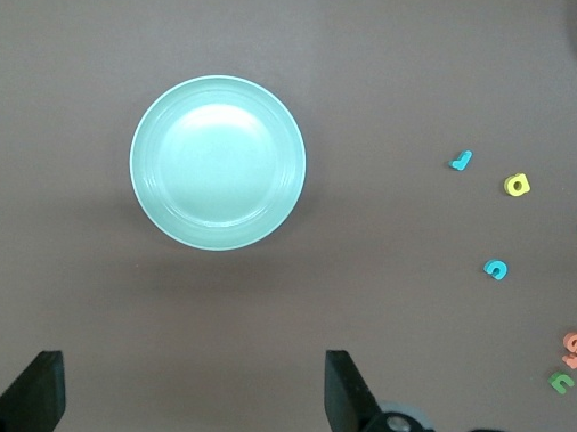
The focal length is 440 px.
[request] What advance is still needed to bring the fingertips level with the green plate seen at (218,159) in inches?
[reply] About 14.1 in.
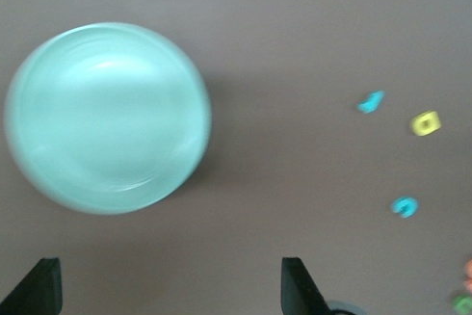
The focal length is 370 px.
[request] What advance is still needed to bring the fingertips level with the green plate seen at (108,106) in inches?
[reply] About 9.4 in.
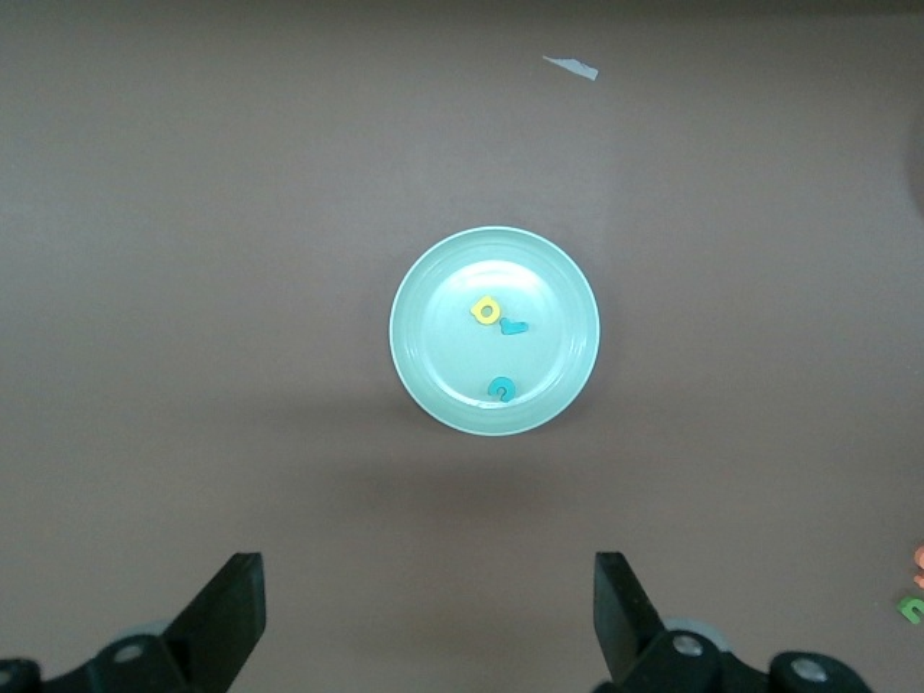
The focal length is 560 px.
[request] What advance is still needed to bring the fingertips level with the green plate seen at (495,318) in inches?
[reply] About 15.1 in.
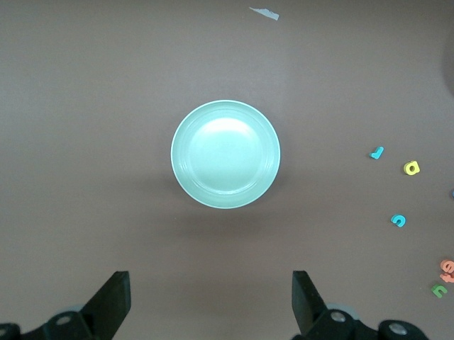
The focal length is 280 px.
[request] What advance is still needed to bring the fingertips level with the green plate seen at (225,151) in inches?
[reply] About 14.1 in.
